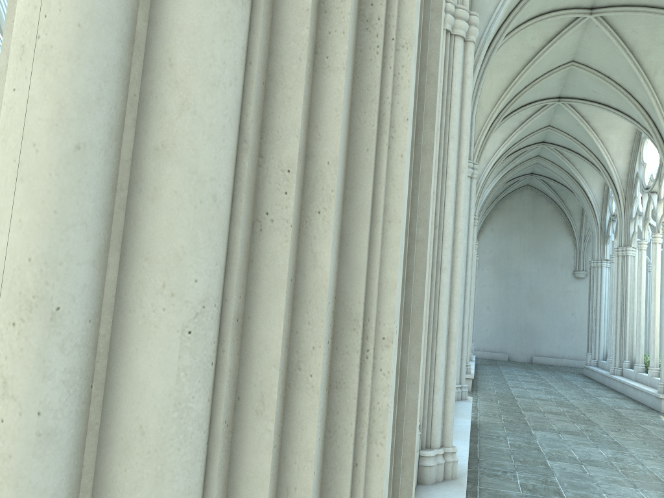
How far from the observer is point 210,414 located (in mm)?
666

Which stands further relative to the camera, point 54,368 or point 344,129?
point 344,129

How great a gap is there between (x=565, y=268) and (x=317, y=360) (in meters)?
26.2

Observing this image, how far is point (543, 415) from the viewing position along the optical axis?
10231 millimetres

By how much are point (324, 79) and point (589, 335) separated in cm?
2159

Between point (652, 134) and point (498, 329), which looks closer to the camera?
point (652, 134)

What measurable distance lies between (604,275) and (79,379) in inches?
853

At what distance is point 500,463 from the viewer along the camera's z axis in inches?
254

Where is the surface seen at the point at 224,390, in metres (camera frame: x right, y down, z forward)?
(-0.12, 0.16, 0.67)

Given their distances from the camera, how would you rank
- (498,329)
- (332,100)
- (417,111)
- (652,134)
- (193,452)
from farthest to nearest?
(498,329) > (652,134) > (417,111) > (332,100) > (193,452)

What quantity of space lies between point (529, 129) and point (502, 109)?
421 cm

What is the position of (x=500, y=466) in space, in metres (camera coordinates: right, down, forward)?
(1.85, 2.38, 6.30)

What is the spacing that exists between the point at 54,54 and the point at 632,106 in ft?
48.3

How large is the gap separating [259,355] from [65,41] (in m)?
0.40

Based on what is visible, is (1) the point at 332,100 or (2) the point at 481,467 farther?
(2) the point at 481,467

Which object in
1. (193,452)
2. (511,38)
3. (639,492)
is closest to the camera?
(193,452)

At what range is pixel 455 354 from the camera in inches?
175

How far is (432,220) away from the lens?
4381 millimetres

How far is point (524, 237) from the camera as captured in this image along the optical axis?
2544 cm

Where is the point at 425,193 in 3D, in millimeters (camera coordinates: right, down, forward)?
(194, -115, 1190)

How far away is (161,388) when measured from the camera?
623 mm

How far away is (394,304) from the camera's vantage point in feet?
2.52

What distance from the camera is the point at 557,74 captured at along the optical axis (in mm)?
14044
